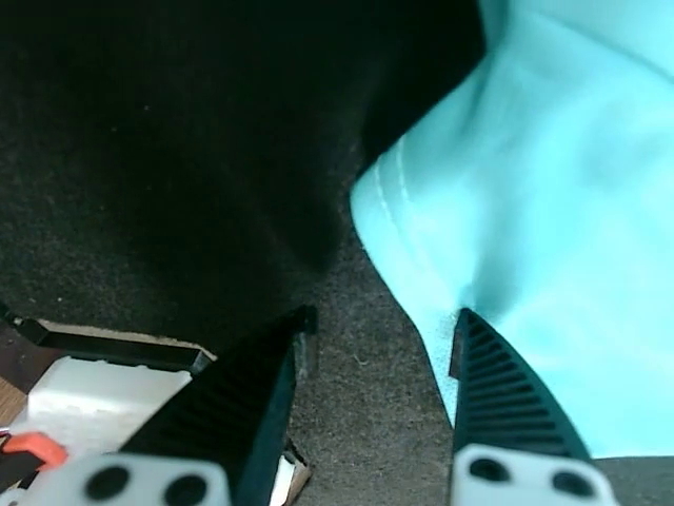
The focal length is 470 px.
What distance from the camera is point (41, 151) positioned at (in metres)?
0.122

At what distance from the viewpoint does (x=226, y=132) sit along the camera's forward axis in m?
0.110

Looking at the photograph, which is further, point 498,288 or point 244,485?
point 498,288

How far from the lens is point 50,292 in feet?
0.514

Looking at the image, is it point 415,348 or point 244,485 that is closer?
point 244,485

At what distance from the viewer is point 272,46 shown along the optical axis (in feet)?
0.317

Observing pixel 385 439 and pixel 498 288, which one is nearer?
pixel 498 288

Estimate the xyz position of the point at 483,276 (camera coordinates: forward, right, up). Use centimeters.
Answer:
(12.2, 3.5, -0.6)

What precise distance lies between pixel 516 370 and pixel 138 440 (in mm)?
76

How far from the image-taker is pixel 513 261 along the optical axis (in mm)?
117

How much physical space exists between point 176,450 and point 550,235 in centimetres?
9.1

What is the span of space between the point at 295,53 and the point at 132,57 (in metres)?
0.036

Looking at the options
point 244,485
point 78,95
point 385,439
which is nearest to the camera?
point 244,485

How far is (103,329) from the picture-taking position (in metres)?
0.165

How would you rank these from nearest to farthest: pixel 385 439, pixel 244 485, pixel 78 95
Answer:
1. pixel 244 485
2. pixel 78 95
3. pixel 385 439

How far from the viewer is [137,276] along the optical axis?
145mm

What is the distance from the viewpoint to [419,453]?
0.180 meters

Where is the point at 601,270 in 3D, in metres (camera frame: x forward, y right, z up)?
(0.116, 0.061, -0.004)

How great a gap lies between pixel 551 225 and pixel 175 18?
92 millimetres

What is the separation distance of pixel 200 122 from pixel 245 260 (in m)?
0.041

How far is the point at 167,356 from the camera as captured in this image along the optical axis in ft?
0.532

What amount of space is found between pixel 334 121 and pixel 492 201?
0.132 feet

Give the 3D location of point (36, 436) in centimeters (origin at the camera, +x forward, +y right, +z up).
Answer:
(17.3, -11.4, -6.7)
